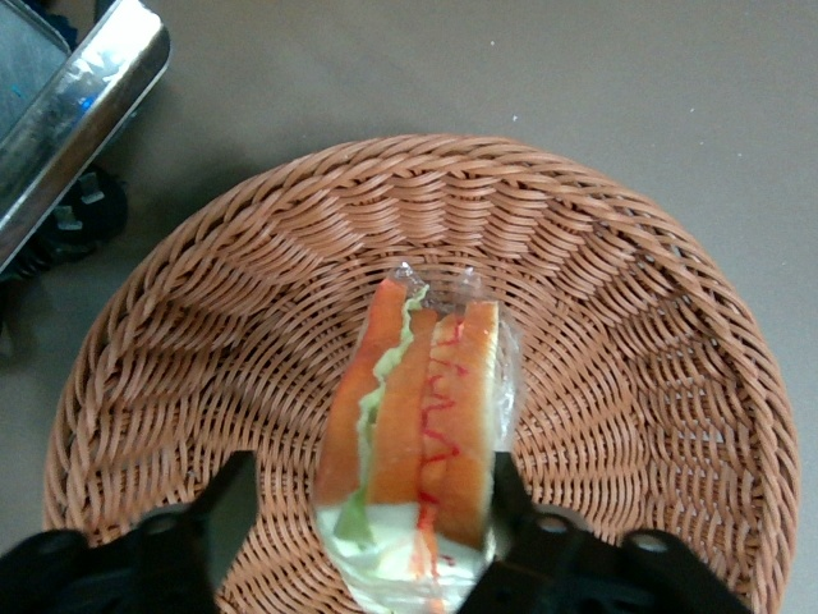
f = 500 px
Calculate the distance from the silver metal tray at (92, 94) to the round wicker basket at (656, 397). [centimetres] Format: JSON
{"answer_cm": 24.8}

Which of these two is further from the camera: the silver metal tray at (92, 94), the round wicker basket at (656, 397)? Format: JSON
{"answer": "round wicker basket"}

